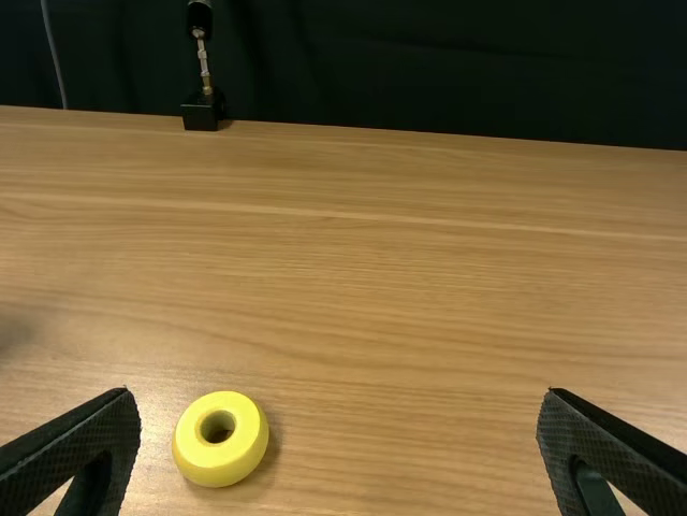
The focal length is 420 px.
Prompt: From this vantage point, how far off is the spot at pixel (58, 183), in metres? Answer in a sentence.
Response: I'd say 0.445m.

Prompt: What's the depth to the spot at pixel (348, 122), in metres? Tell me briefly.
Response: Maybe 0.707m.

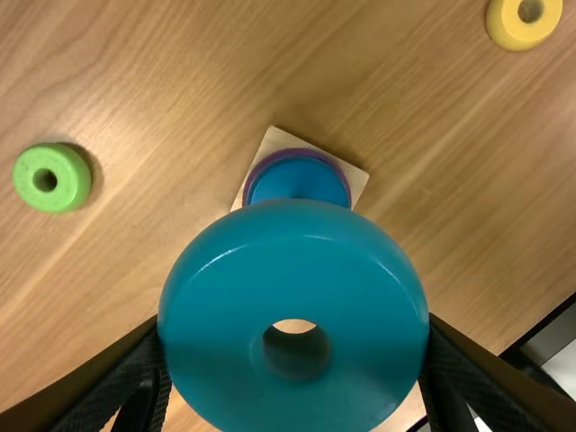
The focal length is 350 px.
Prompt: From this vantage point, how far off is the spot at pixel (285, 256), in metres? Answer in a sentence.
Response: I'd say 0.066m.

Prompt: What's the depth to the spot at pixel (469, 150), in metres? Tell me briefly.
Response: Maybe 0.282m.

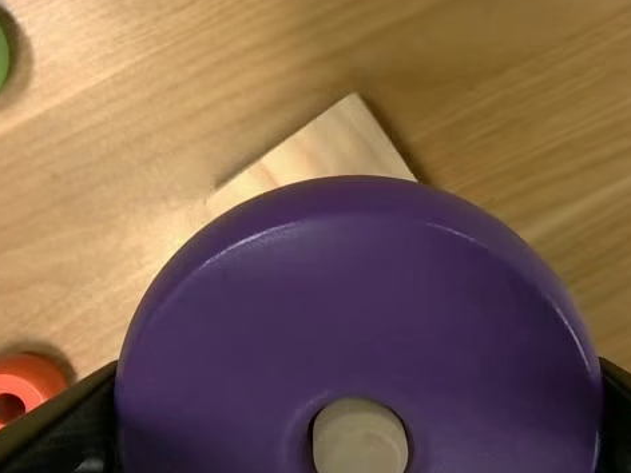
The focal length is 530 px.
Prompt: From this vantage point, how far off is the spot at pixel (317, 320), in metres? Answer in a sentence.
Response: I'd say 0.068m.

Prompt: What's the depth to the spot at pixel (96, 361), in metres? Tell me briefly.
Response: Maybe 0.276m.

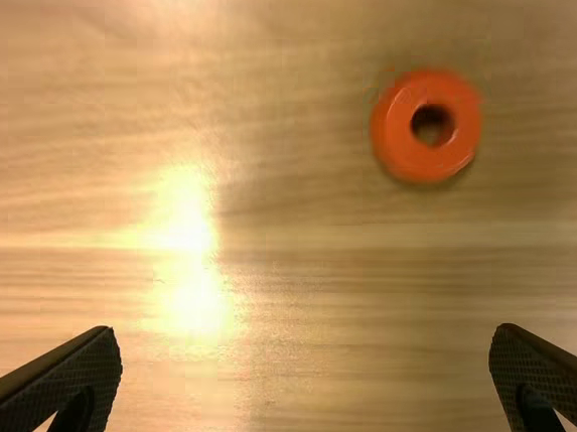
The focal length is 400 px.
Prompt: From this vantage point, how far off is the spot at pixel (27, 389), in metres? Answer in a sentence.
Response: I'd say 0.063m.

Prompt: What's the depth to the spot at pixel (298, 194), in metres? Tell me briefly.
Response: Maybe 0.171m.

